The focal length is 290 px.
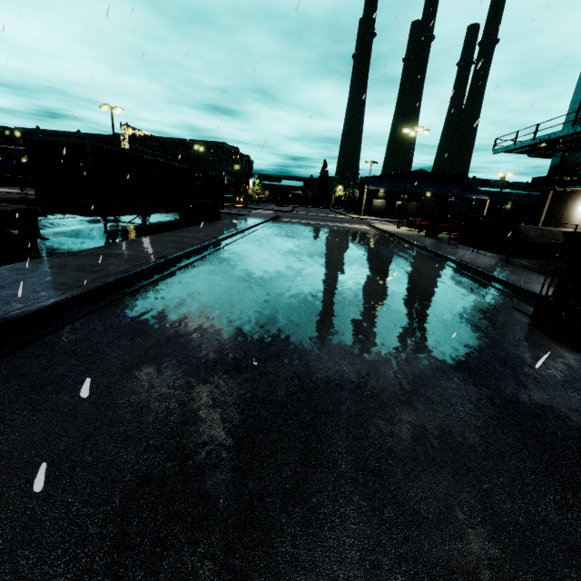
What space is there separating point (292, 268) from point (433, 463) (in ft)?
26.6

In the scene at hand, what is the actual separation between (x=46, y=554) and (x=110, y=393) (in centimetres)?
169

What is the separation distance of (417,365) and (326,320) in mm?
2003

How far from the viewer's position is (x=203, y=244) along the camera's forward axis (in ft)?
39.1

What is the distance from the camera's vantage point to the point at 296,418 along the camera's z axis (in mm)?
3318

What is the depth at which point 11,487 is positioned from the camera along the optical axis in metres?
2.31

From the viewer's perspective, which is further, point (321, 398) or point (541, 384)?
point (541, 384)

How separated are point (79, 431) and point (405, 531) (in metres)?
3.08

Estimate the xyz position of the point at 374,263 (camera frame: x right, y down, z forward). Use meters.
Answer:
(3.67, -1.17, 12.69)

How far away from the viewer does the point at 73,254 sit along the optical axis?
336 inches

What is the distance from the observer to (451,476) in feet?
9.07

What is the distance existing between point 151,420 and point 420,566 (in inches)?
105

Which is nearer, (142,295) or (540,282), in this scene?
(142,295)

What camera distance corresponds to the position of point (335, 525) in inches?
88.7

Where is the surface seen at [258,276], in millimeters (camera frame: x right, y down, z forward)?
(-999, -436, 9008)

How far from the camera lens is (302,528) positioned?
221 cm

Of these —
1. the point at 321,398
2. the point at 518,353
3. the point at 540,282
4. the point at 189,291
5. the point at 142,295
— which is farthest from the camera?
the point at 540,282

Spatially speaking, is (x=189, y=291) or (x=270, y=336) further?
(x=189, y=291)

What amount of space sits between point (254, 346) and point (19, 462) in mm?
2944

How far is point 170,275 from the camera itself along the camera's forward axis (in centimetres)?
827

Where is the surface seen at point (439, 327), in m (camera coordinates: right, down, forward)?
(3.25, 0.80, 6.32)

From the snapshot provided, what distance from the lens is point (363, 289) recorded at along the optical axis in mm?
8680

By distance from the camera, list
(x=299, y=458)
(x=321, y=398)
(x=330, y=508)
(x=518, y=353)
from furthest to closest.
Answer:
(x=518, y=353)
(x=321, y=398)
(x=299, y=458)
(x=330, y=508)
